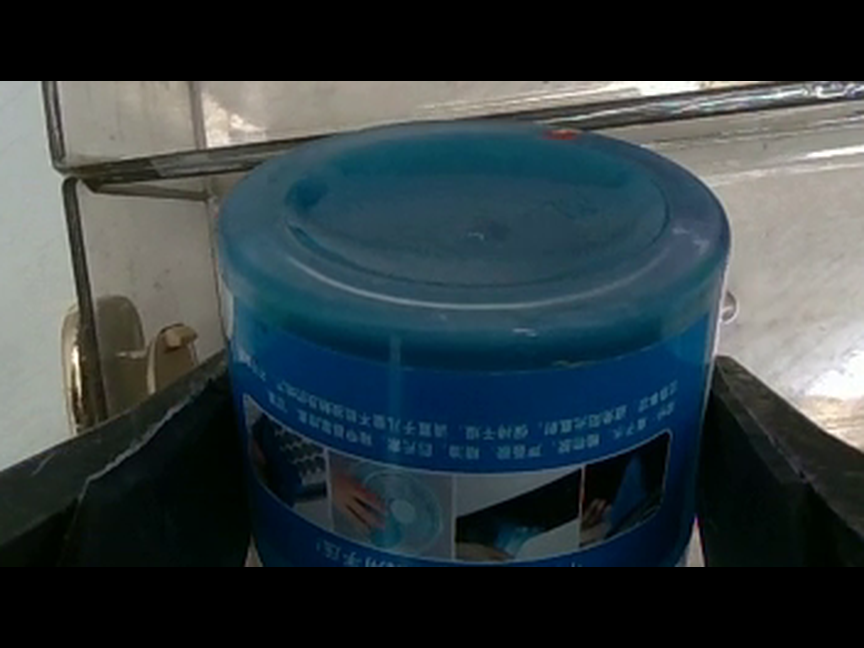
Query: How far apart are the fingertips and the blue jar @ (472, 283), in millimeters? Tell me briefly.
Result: Around 52 millimeters to the blue jar @ (472, 283).
